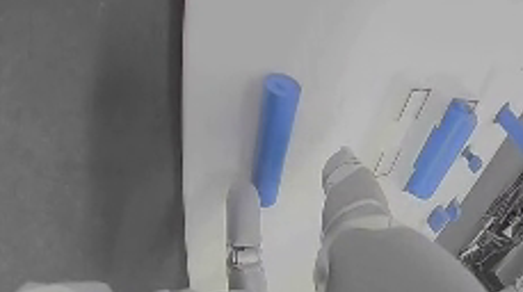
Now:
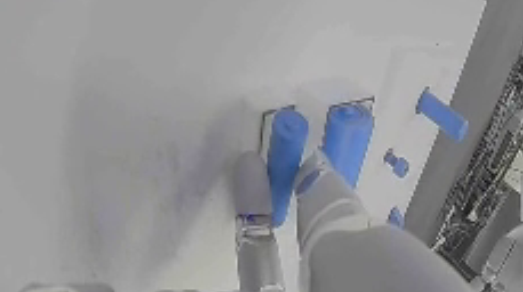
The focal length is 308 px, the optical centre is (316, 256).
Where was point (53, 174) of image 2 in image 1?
[262, 77]
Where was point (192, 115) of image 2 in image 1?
[362, 72]
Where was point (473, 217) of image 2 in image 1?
[509, 234]
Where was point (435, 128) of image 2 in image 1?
[502, 139]
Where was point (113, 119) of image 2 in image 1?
[316, 53]
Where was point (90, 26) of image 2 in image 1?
out of view
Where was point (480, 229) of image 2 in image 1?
[513, 247]
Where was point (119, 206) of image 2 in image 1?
[293, 123]
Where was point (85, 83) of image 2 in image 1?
[309, 18]
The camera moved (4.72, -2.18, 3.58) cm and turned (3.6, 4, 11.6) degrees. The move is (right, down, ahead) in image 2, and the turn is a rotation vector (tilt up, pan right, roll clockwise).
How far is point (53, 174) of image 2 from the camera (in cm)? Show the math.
Match in image 1: (262, 77)
Lens distortion: too large to triangulate
Depth ≈ 7.9 cm
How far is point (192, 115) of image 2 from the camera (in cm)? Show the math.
Match in image 1: (362, 72)
Lens distortion: too large to triangulate
Depth ≈ 11.0 cm
